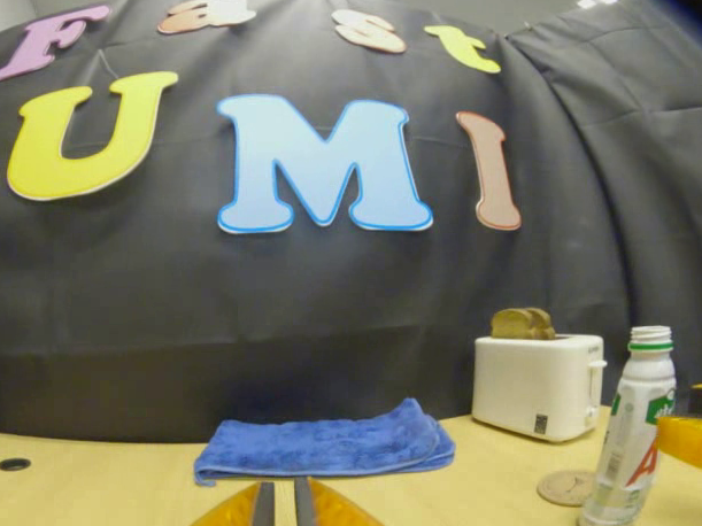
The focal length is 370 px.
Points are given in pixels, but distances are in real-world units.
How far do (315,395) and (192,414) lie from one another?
20.2 centimetres

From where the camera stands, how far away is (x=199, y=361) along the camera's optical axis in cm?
50.5

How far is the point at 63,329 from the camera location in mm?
447

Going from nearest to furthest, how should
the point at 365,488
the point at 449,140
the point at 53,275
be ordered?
the point at 365,488, the point at 53,275, the point at 449,140

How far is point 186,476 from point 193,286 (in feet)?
1.05

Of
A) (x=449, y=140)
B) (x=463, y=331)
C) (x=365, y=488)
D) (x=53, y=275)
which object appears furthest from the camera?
(x=449, y=140)

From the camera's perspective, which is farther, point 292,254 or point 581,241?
point 581,241

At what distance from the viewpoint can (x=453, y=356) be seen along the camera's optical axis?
2.069 ft

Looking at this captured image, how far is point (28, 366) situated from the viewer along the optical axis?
16.23 inches

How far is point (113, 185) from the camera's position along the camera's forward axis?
51.7cm

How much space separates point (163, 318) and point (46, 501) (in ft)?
1.16

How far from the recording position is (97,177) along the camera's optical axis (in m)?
0.51

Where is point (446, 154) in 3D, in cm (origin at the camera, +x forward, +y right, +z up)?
(71.5, 20.2, 25.7)

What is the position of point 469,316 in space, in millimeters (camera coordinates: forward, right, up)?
(654, 223, -103)

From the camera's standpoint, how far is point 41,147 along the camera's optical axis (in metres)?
0.48

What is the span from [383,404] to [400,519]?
0.30 meters

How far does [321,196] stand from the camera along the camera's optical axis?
61.3 centimetres

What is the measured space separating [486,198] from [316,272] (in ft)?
1.34

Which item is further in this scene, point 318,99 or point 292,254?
point 318,99

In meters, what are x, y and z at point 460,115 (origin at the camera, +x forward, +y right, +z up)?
(0.756, 0.261, 0.388)

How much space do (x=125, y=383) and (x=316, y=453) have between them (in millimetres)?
325

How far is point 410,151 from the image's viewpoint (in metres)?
0.69
